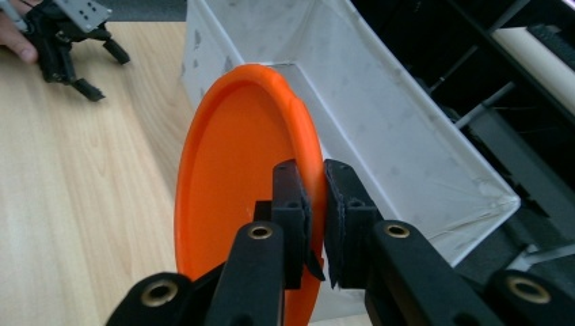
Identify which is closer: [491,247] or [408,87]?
[408,87]

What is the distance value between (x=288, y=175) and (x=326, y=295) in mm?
249

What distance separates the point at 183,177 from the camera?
9.62 inches

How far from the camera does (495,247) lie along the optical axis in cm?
149.9

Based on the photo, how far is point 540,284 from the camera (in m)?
0.056

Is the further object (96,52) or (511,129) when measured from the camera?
(511,129)

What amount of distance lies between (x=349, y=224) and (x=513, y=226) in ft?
6.625

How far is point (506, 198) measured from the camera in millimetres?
383

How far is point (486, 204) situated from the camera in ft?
1.333

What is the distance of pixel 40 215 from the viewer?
352mm

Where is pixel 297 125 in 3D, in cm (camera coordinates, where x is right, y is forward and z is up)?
(0.4, 11.2, 1.4)

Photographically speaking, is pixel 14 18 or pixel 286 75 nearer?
pixel 14 18

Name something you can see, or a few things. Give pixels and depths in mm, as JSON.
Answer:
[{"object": "plate", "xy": [238, 197], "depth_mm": 200}]

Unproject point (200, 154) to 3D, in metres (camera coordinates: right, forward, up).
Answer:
(-0.069, 0.236, 0.007)

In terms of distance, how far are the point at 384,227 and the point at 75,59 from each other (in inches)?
22.86

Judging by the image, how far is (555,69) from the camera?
3.286 feet

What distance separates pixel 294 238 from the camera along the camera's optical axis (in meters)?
0.079
